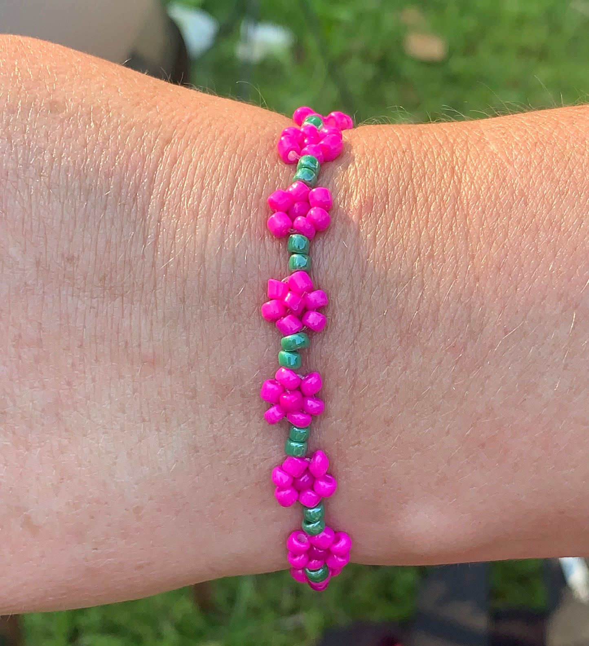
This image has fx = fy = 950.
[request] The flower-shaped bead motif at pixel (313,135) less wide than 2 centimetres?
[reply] Yes.
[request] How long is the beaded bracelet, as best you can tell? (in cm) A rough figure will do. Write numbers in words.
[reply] Six centimetres.
